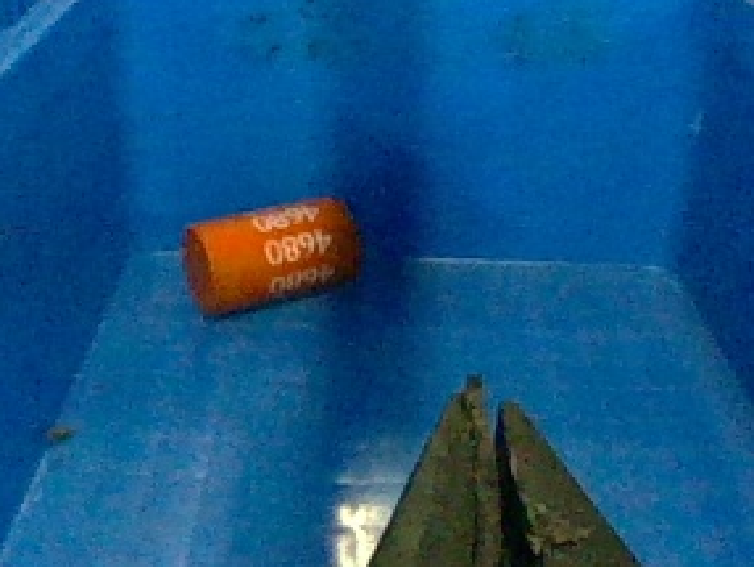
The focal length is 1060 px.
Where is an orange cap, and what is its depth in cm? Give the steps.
Pixel: (272, 254)
Opposite edges: (188, 275), (357, 234)
Size in pixels = sqrt((357 - 188)^2 + (275 - 234)^2) = 174 px
Real size: about 8.6 cm
Distance from the camera = focal length * real size / size in pixels = 1060 * 8.6 / 174 = 52.4 cm
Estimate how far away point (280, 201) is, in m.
0.555
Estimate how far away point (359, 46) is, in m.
0.525
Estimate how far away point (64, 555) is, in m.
0.379
